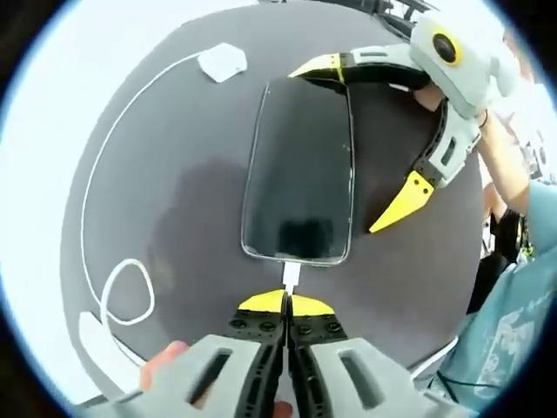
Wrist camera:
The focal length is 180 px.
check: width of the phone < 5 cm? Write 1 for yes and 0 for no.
0
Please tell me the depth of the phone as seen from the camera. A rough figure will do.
Around 13 cm
